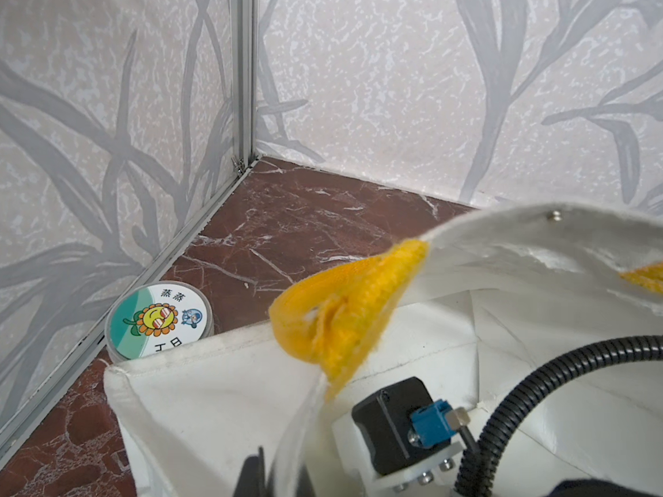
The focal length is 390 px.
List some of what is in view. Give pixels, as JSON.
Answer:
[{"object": "blue connector", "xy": [435, 423]}, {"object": "black corrugated cable", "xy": [622, 351]}]

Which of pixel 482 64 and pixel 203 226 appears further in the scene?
pixel 482 64

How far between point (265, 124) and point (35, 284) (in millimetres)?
454

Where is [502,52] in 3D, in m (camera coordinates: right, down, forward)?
(0.221, -0.244, 0.561)

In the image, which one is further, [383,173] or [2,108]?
[383,173]

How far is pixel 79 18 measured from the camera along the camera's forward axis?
0.32m

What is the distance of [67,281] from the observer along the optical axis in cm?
37.2

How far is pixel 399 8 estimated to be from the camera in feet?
1.82

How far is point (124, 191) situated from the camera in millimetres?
427

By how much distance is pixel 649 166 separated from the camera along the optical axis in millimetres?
602

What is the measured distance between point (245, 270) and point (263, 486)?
1.295 feet

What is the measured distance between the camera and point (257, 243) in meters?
0.50

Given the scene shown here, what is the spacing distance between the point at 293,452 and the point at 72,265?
1.293 ft

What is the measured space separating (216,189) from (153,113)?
0.22 m

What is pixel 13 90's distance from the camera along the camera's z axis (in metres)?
0.28

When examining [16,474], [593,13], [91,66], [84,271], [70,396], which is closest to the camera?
[16,474]

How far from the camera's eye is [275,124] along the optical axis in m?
0.68

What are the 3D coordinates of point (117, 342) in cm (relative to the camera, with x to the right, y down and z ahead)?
(-16.0, 6.6, 26.6)
